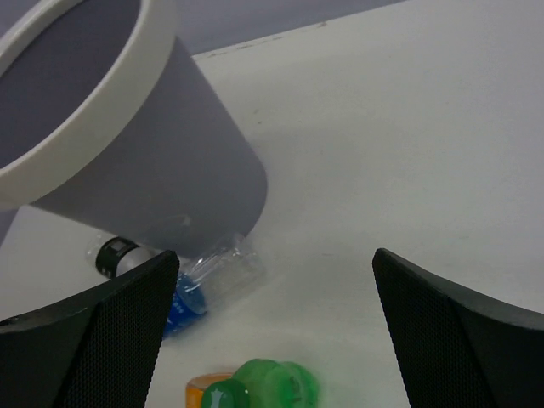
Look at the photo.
Suppose the green plastic bottle at <272, 387> got nudged directly toward the blue label at <184, 306>. Would it move to the left or right in the image? left
Which sideways direction, left or right, would bring the gripper nearer to the blue label at <184, 306> as the camera sees it? left
